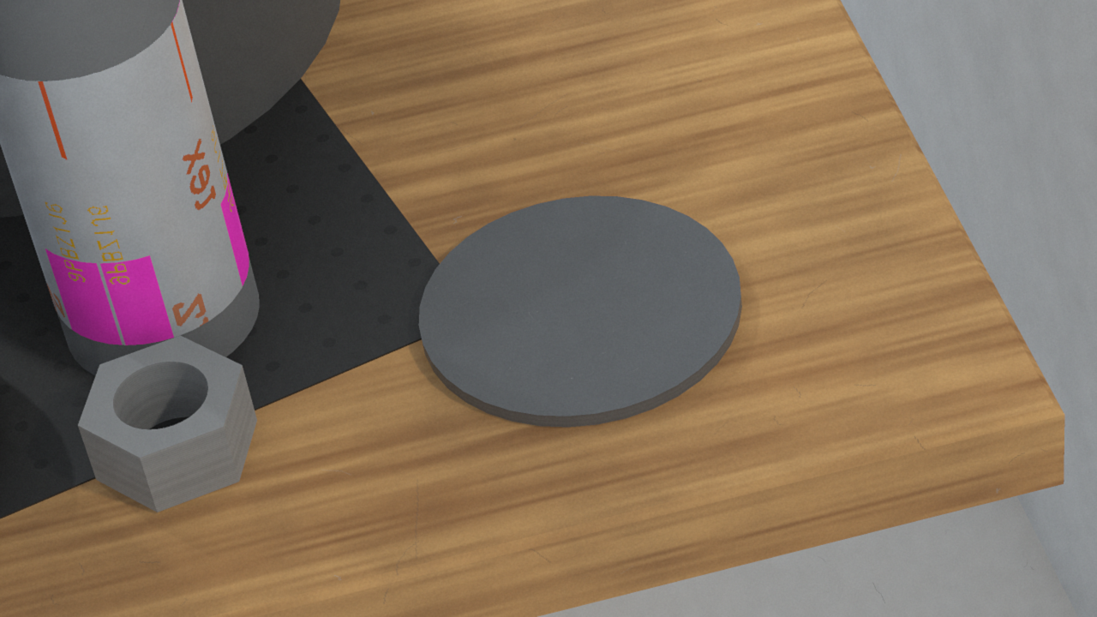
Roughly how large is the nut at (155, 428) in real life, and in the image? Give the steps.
Real size ≈ 4.4 cm
Edges: (87, 453), (249, 394)
Size in the image = sqrt((249 - 87)^2 + (453 - 394)^2) = 172 px
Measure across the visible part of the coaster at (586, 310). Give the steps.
Real size ≈ 8.6 cm
Edges: (419, 326), (741, 296)
Size in the image = sqrt((741 - 419)^2 + (326 - 296)^2) = 323 px
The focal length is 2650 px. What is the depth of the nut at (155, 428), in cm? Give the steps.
Depth = focal length * real size / size in the image = 2650 * 4.4 / 172 = 67.8 cm
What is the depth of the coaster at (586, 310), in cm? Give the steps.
Depth = focal length * real size / size in the image = 2650 * 8.6 / 323 = 70.6 cm
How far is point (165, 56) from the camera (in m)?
0.656
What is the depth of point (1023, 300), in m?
1.597
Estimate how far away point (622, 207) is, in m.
0.738
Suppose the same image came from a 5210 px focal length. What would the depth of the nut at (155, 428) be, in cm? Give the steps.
Depth = focal length * real size / size in the image = 5210 * 4.4 / 172 = 133.3 cm
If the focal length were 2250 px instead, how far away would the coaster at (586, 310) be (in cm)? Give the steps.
Depth = focal length * real size / size in the image = 2250 * 8.6 / 323 = 59.9 cm
